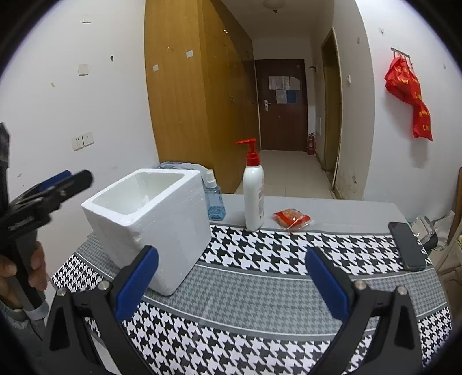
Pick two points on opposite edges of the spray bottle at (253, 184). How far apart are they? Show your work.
True size ~ 4.2 cm
Endpoints: (243, 186), (263, 183)
Apparent size = sqrt((263 - 243)**2 + (186 - 183)**2) = 20 px
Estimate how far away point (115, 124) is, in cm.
107.1
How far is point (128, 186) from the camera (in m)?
0.335
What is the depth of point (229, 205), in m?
0.506
